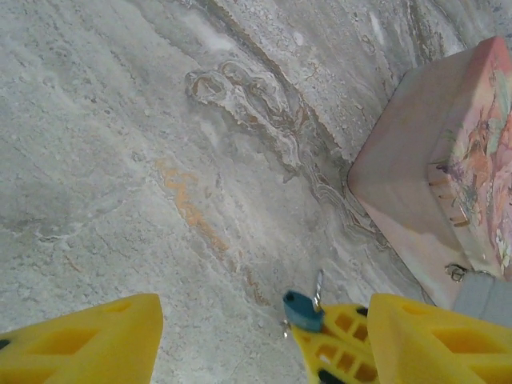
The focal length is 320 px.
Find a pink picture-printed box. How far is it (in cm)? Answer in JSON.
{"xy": [430, 174], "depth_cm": 21.4}
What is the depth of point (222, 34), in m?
0.21
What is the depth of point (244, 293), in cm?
21.2
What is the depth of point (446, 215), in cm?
22.9
